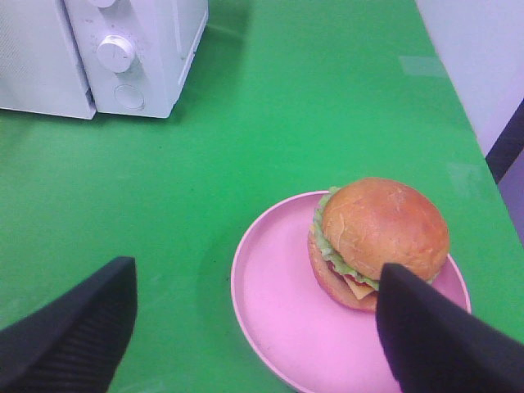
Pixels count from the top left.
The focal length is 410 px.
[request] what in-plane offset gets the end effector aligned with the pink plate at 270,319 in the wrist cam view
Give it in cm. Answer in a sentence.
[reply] For a straight-on approach to the pink plate at 270,319, shift the end effector 1.1 cm right and 17.1 cm down.
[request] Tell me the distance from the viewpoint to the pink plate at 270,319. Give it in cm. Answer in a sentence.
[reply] From the lens, the pink plate at 270,319 is about 36.3 cm away.
